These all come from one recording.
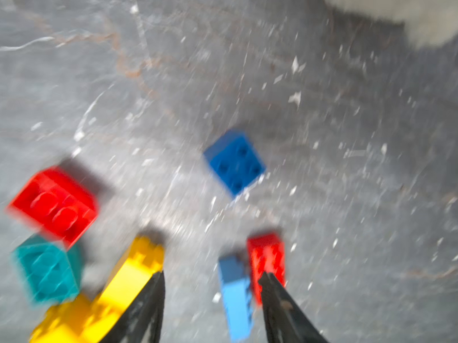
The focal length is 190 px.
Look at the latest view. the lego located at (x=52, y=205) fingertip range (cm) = 13
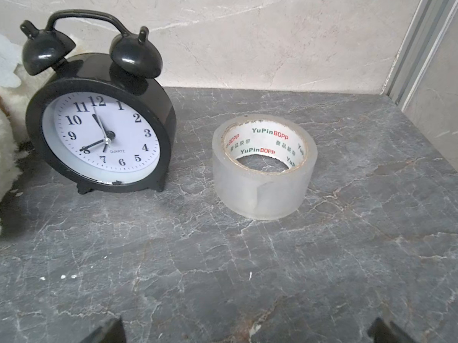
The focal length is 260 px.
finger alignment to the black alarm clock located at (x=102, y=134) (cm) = left: 13; up: 3
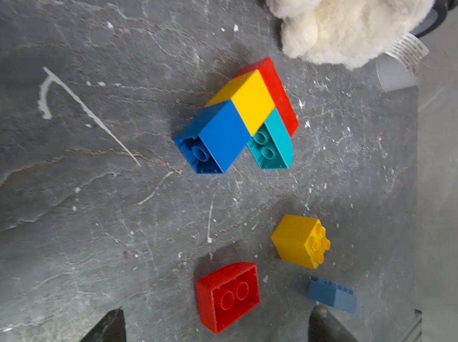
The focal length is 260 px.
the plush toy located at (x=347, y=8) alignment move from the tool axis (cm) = right: 12; up: 11
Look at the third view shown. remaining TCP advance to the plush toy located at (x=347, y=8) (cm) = 21
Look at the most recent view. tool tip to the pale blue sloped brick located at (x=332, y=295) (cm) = 24
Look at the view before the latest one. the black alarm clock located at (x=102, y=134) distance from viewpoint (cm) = 21
